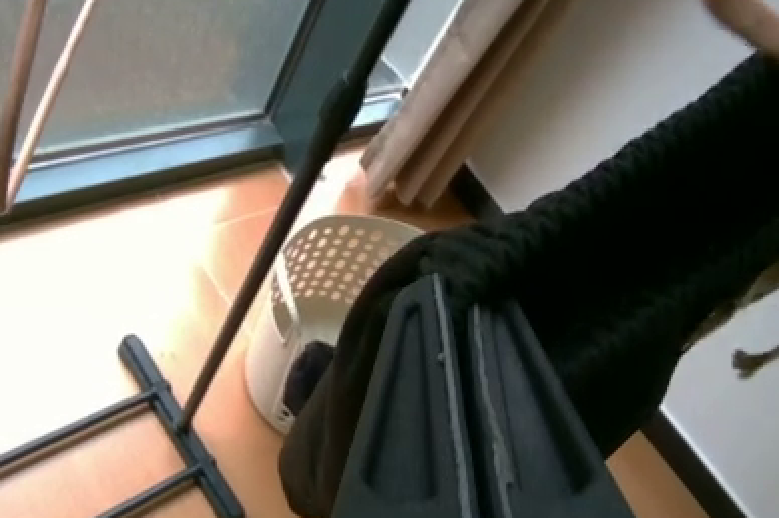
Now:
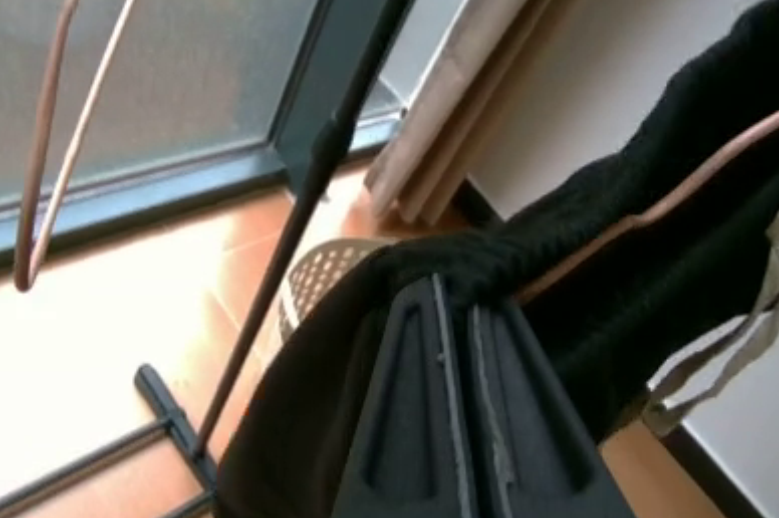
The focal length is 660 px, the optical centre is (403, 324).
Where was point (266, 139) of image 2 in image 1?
[262, 112]
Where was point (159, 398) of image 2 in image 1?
[144, 370]
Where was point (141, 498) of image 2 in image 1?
[122, 472]
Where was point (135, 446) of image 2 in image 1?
[118, 418]
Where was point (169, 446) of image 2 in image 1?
[152, 420]
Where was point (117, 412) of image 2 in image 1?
[100, 383]
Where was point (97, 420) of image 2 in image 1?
[79, 390]
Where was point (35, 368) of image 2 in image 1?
[16, 334]
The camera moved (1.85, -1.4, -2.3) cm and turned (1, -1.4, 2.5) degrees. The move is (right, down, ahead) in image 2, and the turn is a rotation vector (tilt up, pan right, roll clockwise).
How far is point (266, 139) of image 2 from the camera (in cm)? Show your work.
In image 1: (262, 112)
Lens distortion: small
Corrected for the turn = (262, 112) rotated by (-1, 1.4, -2.5) degrees = (271, 132)
Shift in y = 132 - 139 = -7 px, too small to triangulate
Estimated depth ≈ 166.7 cm
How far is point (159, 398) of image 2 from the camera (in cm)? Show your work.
In image 1: (144, 370)
Lens distortion: small
Corrected for the turn = (144, 370) rotated by (-1, 1.4, -2.5) degrees = (165, 392)
Shift in x = 165 - 159 = 6 px, too small to triangulate
Estimated depth ≈ 125.3 cm
